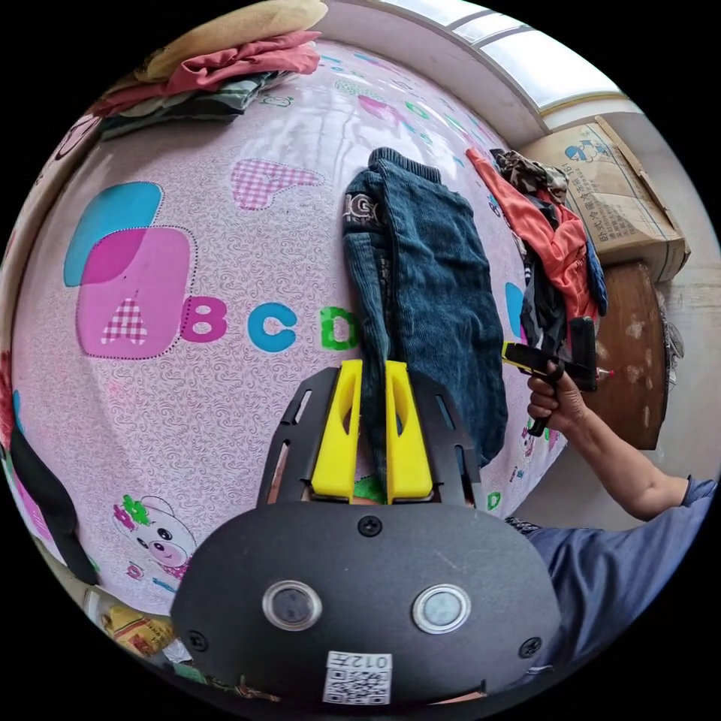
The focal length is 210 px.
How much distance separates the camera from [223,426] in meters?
0.186

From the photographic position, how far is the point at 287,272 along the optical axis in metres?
0.215

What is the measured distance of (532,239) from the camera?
52.1cm

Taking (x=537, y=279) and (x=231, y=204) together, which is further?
(x=537, y=279)

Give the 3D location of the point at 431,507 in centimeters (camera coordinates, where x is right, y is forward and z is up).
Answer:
(2.0, 5.1, -4.1)

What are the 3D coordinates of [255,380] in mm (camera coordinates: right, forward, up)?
(-110, 202, -14)

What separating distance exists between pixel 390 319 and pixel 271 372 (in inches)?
5.92

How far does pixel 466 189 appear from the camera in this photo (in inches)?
16.59

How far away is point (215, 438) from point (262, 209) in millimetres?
271

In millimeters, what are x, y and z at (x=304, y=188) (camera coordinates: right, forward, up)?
(-79, 221, 240)

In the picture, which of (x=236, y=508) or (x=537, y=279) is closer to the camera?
(x=236, y=508)

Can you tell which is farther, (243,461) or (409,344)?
(409,344)

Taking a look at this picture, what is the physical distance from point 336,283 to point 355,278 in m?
0.024

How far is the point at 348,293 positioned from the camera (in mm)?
242

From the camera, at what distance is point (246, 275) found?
0.197 meters

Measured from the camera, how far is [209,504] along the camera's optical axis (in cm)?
17.0

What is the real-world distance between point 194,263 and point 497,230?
72.2cm

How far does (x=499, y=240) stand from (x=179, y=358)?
0.756m

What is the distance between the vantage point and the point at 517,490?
0.498 m

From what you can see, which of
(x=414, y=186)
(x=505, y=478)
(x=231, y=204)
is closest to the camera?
(x=231, y=204)

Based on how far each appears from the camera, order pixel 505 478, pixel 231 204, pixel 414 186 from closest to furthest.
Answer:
1. pixel 231 204
2. pixel 414 186
3. pixel 505 478

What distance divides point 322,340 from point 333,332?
1.6 cm

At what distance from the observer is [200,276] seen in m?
0.174
